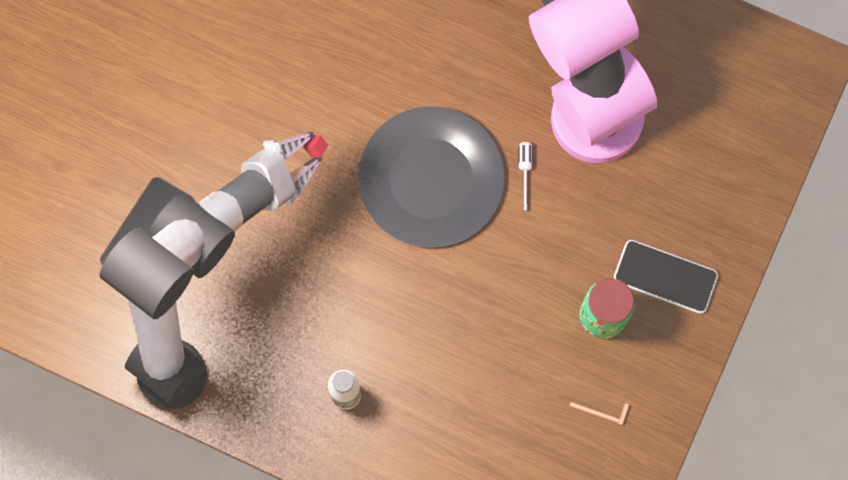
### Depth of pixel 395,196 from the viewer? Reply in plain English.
About 2.80 m.

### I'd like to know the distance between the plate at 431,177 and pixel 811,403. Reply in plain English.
About 1.17 m, straight-line.

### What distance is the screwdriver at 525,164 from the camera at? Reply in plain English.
The depth is 2.79 m.

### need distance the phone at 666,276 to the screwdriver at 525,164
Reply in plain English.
It's about 0.27 m.

